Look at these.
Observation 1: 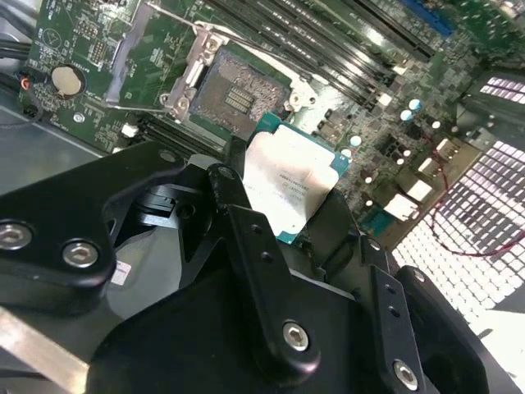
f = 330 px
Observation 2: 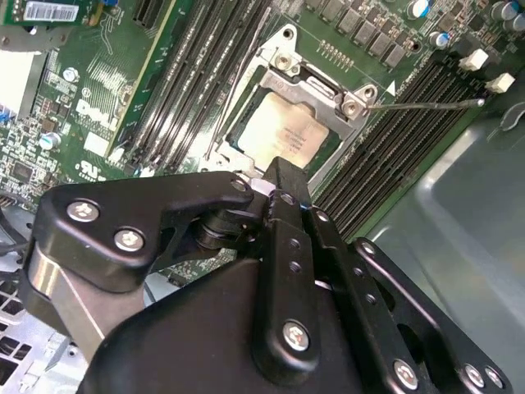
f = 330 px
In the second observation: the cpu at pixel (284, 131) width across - 4.4 cm.
